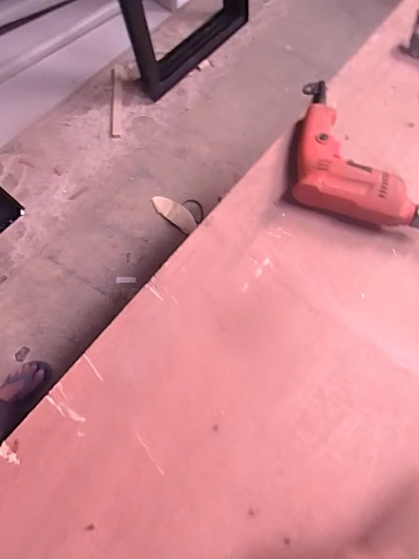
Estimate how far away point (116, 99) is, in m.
1.691
